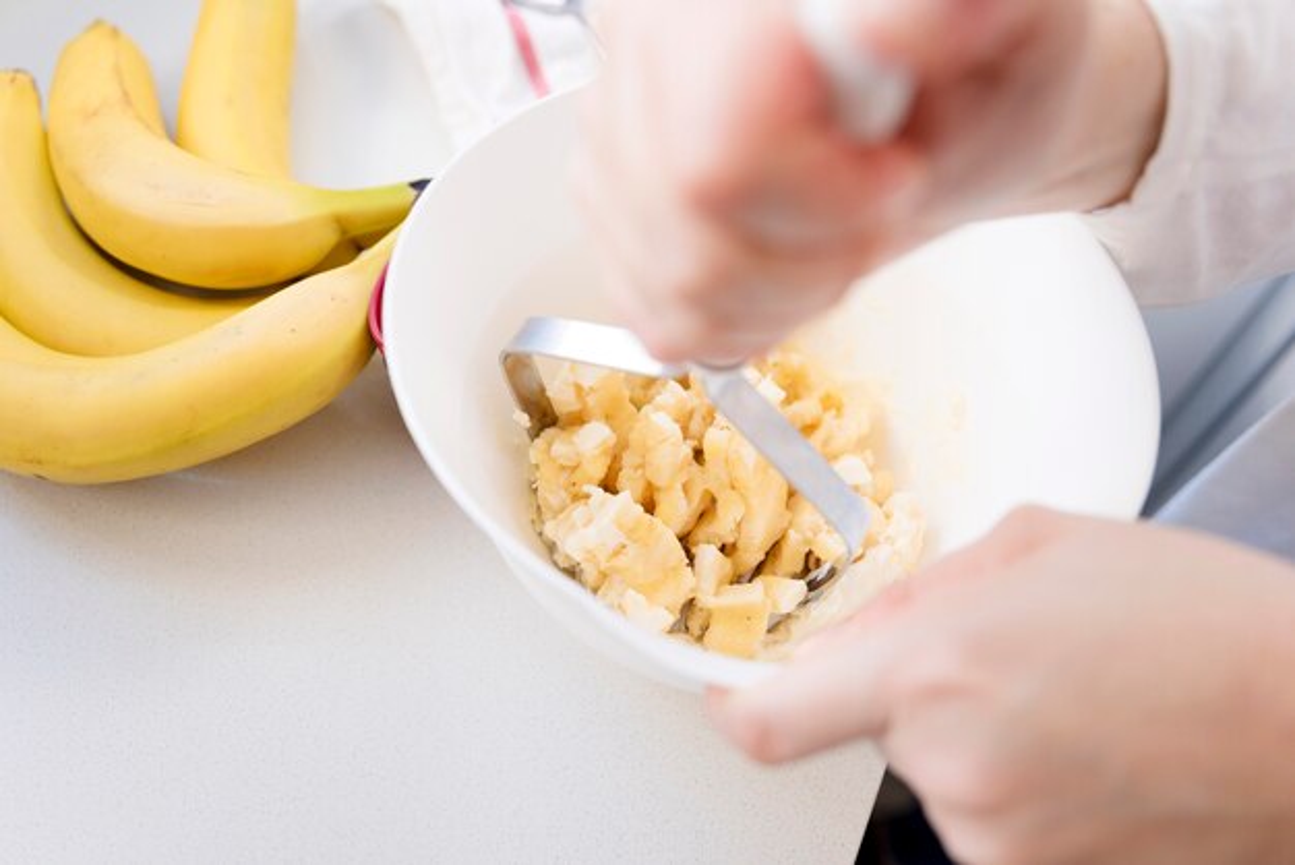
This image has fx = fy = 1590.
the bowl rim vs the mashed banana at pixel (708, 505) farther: The mashed banana.
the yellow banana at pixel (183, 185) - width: 4 cm.
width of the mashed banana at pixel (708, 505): 13 cm.
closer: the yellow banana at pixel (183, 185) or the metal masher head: The metal masher head.
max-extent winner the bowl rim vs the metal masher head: The bowl rim.
